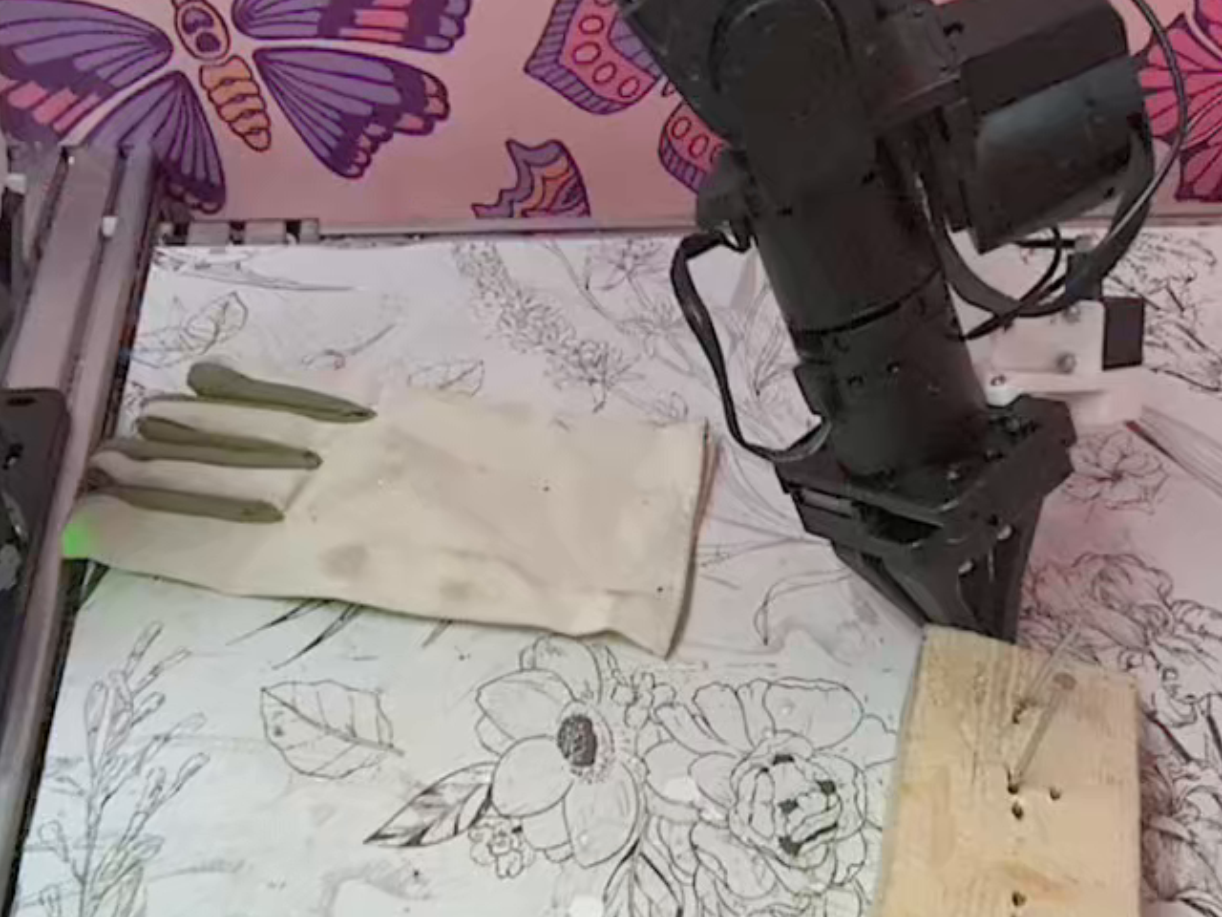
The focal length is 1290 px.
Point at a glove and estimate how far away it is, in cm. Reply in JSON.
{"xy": [417, 507], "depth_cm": 54.5}
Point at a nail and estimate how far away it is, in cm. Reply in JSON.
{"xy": [1043, 709], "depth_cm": 46.0}
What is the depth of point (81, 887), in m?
0.421
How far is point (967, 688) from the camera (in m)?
0.463
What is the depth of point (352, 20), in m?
0.707
